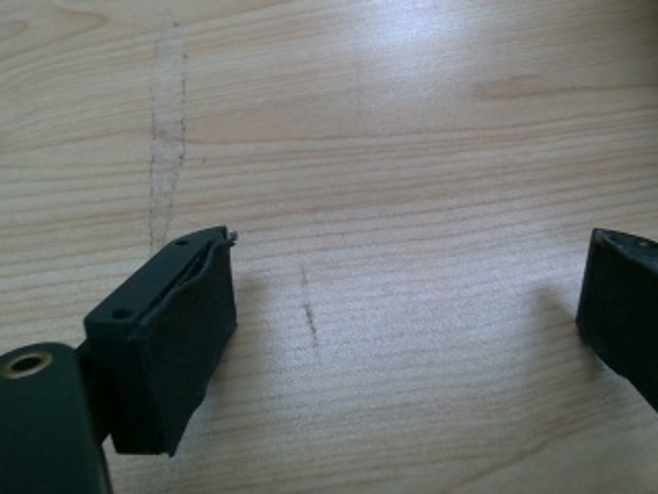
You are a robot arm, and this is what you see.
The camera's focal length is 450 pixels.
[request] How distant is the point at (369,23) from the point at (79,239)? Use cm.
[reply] about 10.5 centimetres
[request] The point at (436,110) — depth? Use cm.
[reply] about 12.5 centimetres
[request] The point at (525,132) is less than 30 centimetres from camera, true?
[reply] yes
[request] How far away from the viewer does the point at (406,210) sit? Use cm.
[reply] about 11.3 centimetres
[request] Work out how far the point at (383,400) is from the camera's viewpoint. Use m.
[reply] about 0.095 metres
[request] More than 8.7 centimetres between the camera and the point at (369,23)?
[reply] yes
